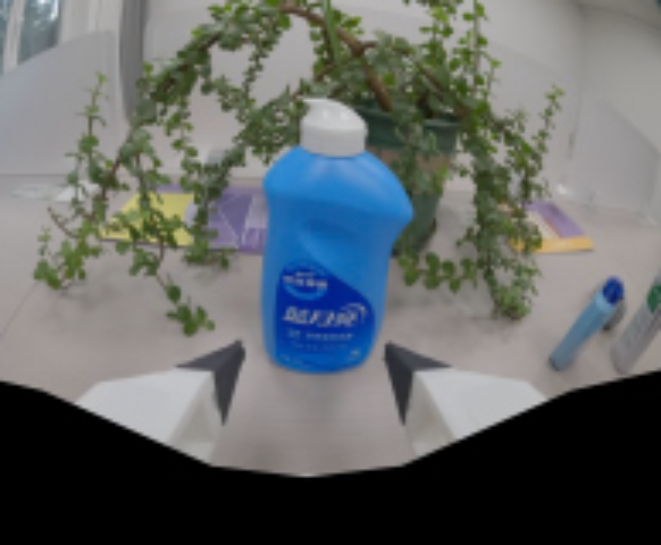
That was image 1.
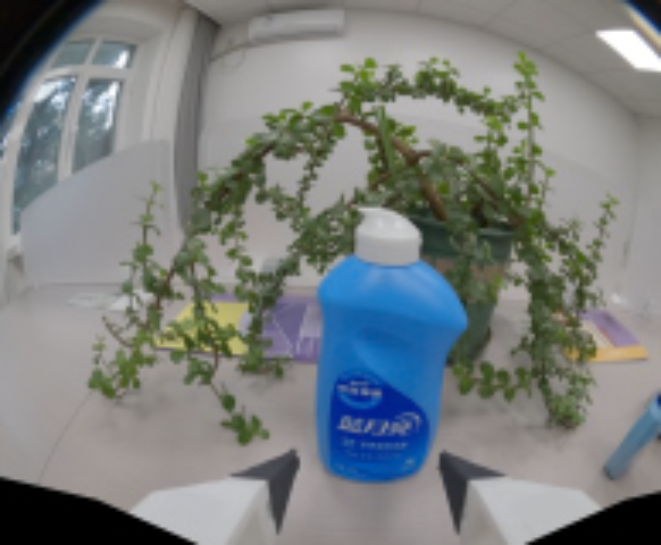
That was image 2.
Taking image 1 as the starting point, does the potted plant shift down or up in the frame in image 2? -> down
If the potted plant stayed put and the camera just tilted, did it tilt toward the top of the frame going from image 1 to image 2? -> yes
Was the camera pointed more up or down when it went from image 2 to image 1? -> down
